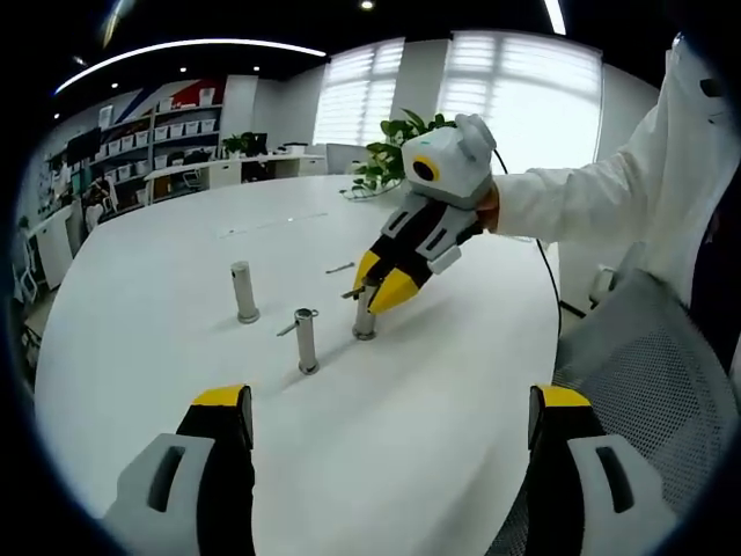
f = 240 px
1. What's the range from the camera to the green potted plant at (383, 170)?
approximately 79.6 cm
